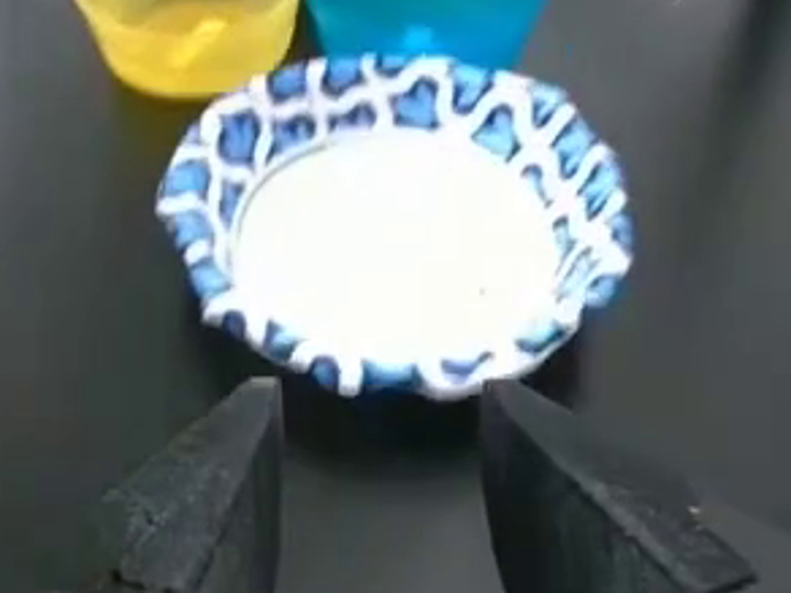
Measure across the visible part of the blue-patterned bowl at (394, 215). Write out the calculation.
Physical size ≈ 16.9 cm
Edge pixels: (160, 218), (628, 235)
Size in pixels = √((628 - 160)² + (235 - 218)²) = 468 px
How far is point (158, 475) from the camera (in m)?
0.078
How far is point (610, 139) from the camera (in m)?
0.419
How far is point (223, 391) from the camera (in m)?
0.325
